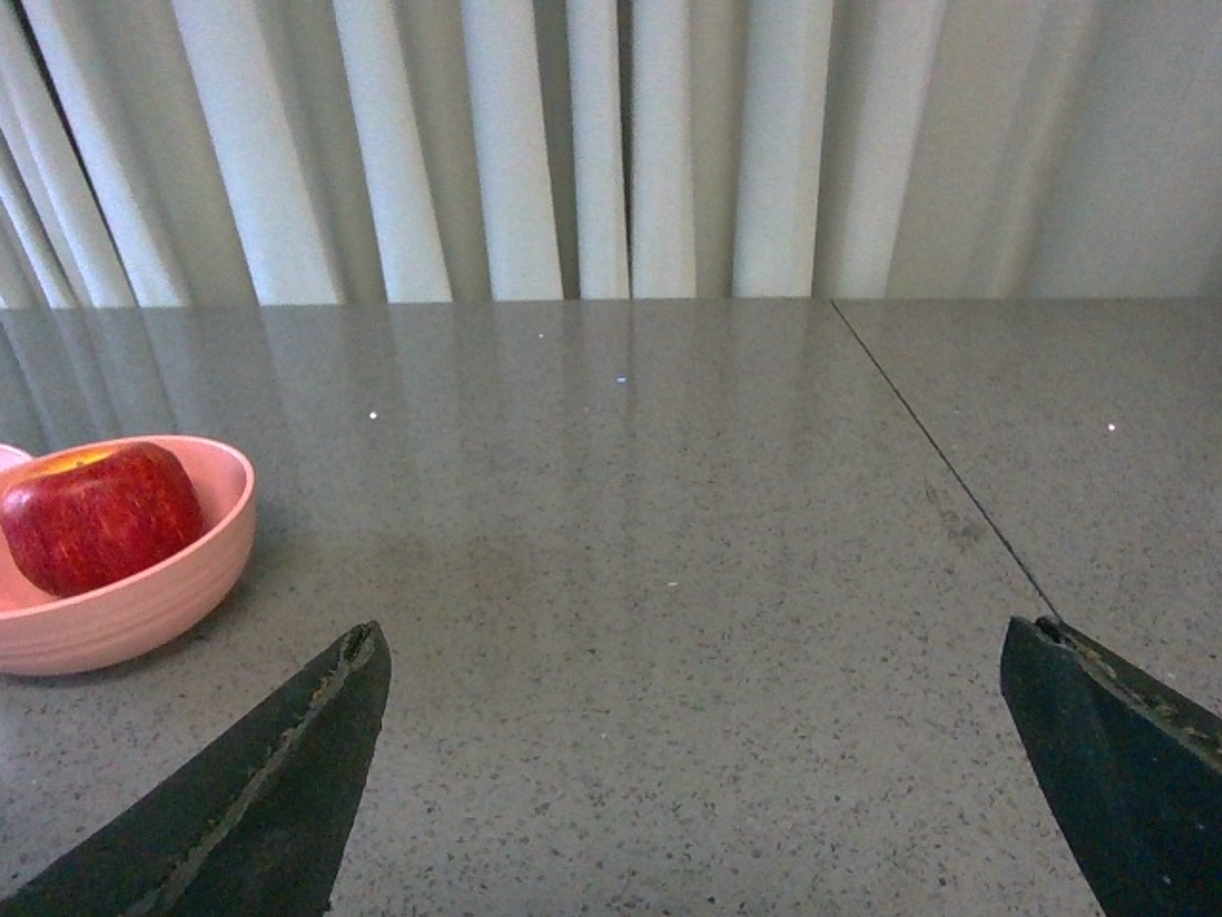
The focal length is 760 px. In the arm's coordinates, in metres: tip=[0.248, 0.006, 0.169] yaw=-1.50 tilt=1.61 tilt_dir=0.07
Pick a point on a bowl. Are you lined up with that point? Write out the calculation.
Bowl: pixel (132, 593)
Going straight down, the gripper lands: below the image
Offset right in the image ≈ -0.190 m
Offset up in the image ≈ 0.147 m
Image right, in the arm's axes = (cos(yaw), sin(yaw)) = (cos(-1.50), sin(-1.50)) = (0.071, -0.997)
Image up, in the arm's axes = (-sin(yaw), cos(yaw)) = (0.997, 0.071)
Move = offset right × image right + offset up × image up = -0.190 × (0.071, -0.997) + 0.147 × (0.997, 0.071) = (0.133, 0.200) m
Target = tip + move = (0.248, 0.006) + (0.133, 0.200) = (0.381, 0.206) m
Distance to move = √(0.133² + 0.200²) = 0.240 m
Lined up (within 0.02 m)? 0.240 ≥ 0.02, so no
